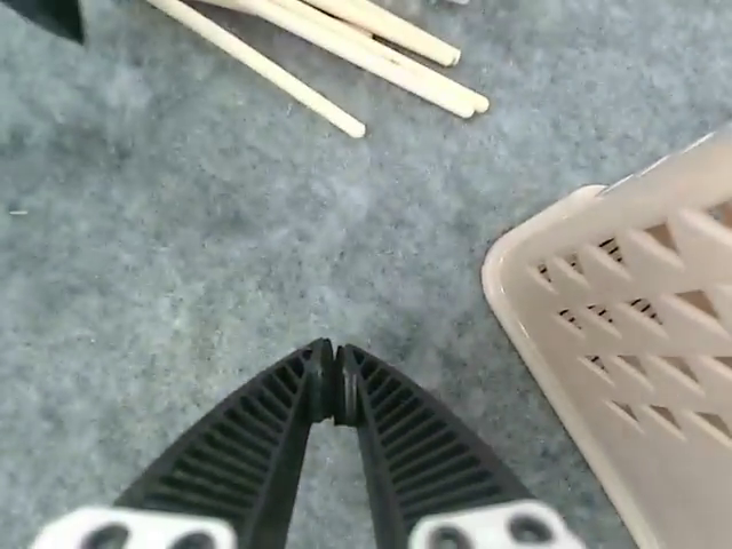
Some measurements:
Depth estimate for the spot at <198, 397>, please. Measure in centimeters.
16.0 centimeters
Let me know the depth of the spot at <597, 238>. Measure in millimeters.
128 millimeters
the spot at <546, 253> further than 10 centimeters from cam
Yes
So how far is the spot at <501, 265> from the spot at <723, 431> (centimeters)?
8.2 centimeters
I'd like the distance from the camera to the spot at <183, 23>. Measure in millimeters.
178 millimeters
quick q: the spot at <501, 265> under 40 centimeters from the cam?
Yes
